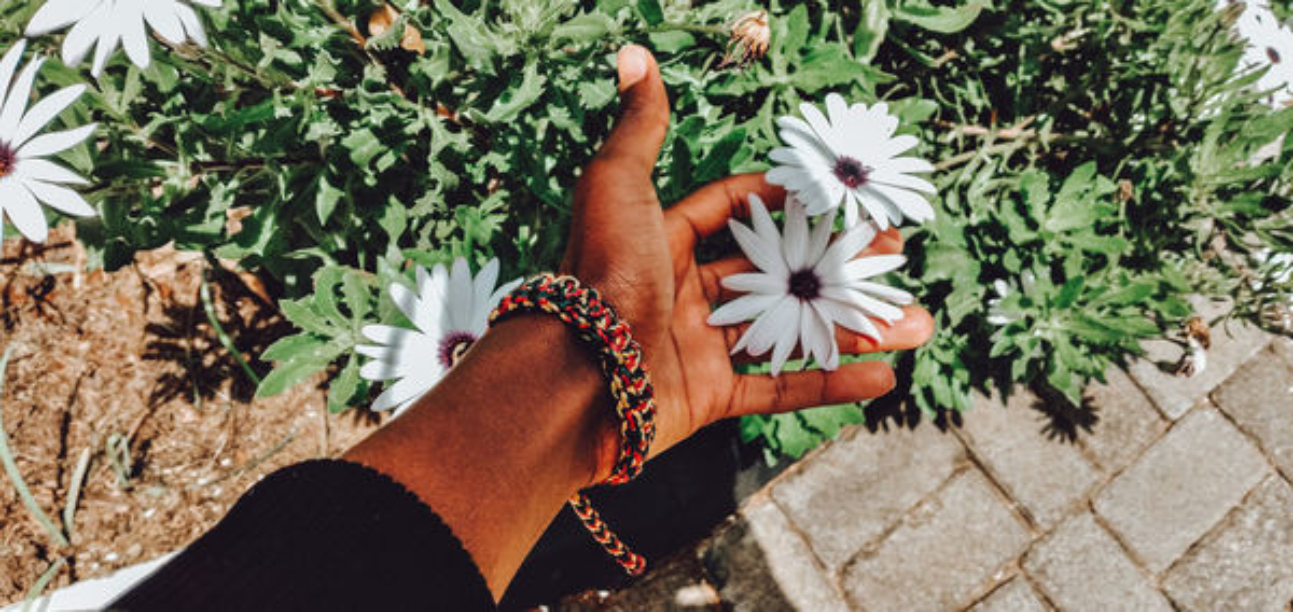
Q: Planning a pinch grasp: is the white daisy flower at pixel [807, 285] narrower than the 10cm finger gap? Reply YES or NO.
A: YES
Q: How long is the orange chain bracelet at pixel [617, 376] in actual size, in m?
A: Maybe 0.097m.
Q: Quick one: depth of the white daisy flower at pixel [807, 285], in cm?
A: 33.0cm from the camera.
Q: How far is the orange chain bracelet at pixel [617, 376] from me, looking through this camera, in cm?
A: 27.8cm.
